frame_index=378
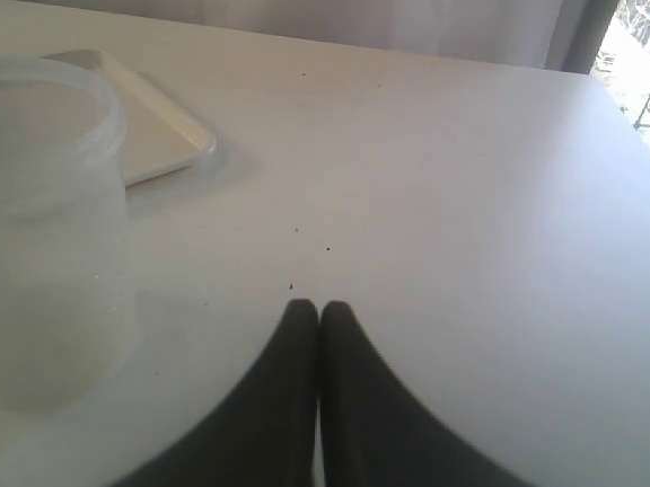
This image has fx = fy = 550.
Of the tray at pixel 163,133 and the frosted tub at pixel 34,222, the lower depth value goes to the frosted tub.
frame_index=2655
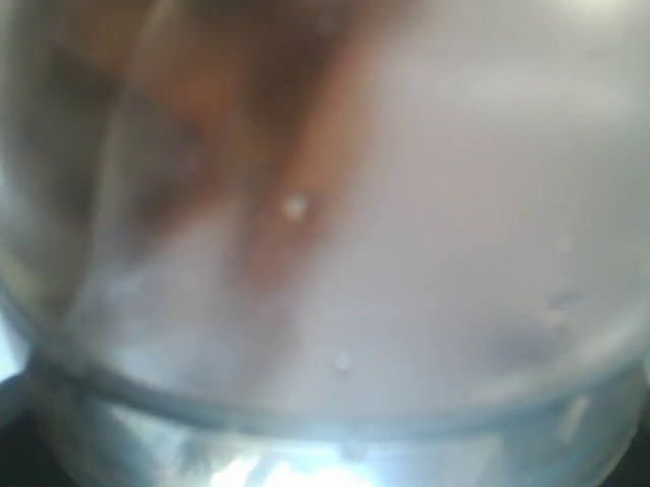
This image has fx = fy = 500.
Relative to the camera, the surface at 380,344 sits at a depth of 124 mm.
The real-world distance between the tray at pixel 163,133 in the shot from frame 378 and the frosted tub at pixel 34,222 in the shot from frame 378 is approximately 252 mm.
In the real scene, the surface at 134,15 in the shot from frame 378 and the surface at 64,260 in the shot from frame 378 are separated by 523 mm, point to point.
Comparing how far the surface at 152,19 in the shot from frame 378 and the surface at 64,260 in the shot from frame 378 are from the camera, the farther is the surface at 152,19 in the shot from frame 378.
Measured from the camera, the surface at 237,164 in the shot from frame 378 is 395 mm away.
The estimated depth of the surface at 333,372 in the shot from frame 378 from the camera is 87 mm.
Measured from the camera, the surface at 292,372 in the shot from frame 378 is 91 mm away.
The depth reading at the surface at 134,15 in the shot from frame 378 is 622 mm.
